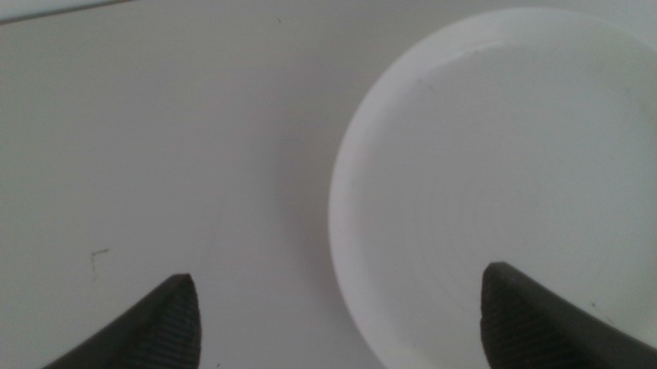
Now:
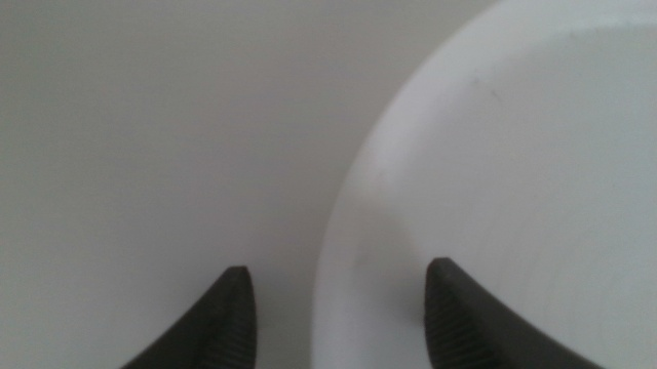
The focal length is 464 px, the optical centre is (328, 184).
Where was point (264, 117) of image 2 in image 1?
[291, 112]
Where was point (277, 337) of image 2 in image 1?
[301, 237]
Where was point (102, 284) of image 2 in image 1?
[202, 207]
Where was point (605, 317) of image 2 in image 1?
[492, 226]
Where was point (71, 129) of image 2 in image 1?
[182, 121]
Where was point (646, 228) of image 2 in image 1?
[519, 174]
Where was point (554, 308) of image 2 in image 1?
[461, 220]
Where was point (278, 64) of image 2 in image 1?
[299, 81]
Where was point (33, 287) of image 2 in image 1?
[164, 208]
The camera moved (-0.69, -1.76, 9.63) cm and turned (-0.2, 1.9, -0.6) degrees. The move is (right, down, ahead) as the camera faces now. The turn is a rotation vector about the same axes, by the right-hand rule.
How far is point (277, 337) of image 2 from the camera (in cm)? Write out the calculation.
Same point in image 1: (301, 237)
Lens distortion: small
Without the rotation = (301, 237) rotated by (0.2, -1.9, 0.6) degrees = (285, 235)
Shift in y = 235 − 337 = -102 px
Pixels from centre = 235 − 184 = 51 px
Depth = (focal length × move down − pixels from centre × move ahead) / shift = (464 × (-1.76) − 51 × 9.63) / (-102) = (-816.64 − 491.13) / (-102) = -1307.77 / (-102) = 12.8 cm
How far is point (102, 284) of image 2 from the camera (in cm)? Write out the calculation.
Same point in image 1: (202, 207)
Lens distortion: small
Without the rotation = (202, 207) rotated by (0.2, -1.9, 0.6) degrees = (185, 204)
Shift in x = 185 − 102 = 83 px
Pixels from centre = 185 − 328 = -143 px
Depth = (focal length × move right − pixels from centre × move ahead) / shift = (464 × (-0.69) − (-143) × 9.63) / 83 = (-320.16 − (-1377.09)) / 83 = 1056.93 / 83 = 12.7 cm
